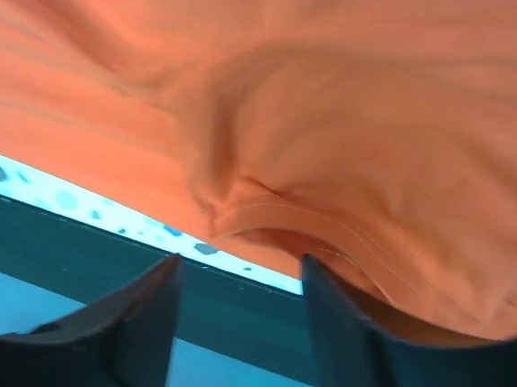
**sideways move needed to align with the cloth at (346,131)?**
4.1 centimetres to the right

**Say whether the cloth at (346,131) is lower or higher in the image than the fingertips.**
higher

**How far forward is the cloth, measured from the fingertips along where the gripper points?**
around 3.4 centimetres

